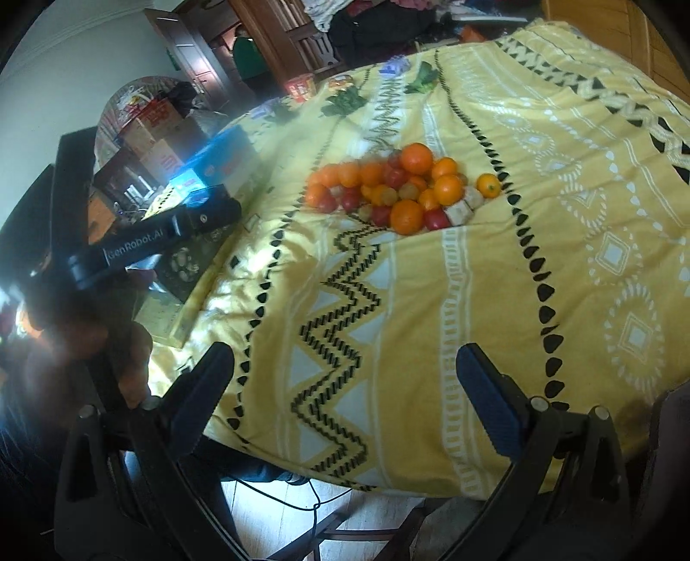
the spot at column 454, row 442 distance from viewpoint: 0.152 metres.
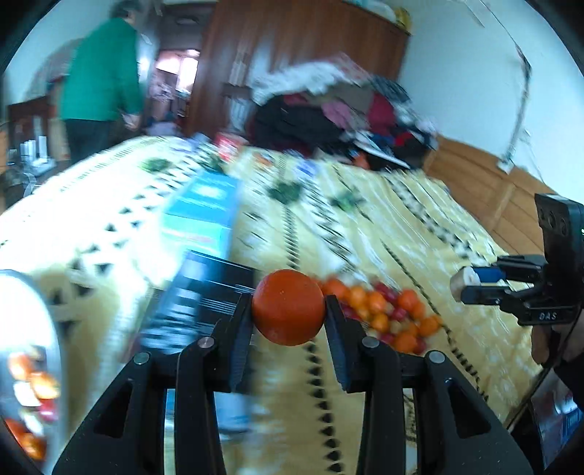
the spot at column 407, row 135 distance from viewpoint: 1.302 metres.
